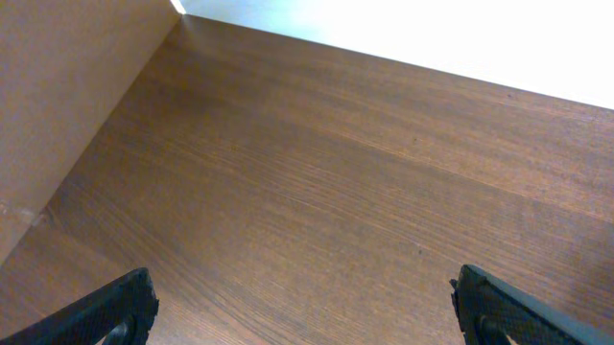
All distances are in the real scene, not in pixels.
measured distance the spot at pixel column 333, row 248 to the spot at pixel column 357, row 116: 187 millimetres
measured depth of the spot at pixel column 579, row 168: 361 millimetres
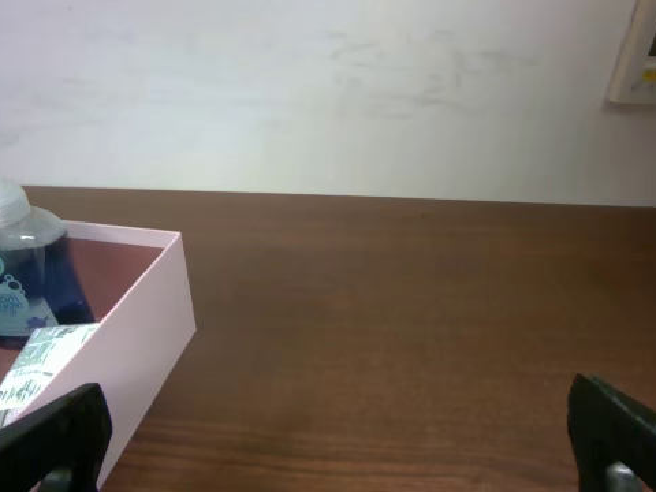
measured distance the spot at pixel column 25, row 49 to the spot at pixel column 67, row 438: 638 millimetres
measured depth of the spot at pixel column 93, row 202: 582 millimetres
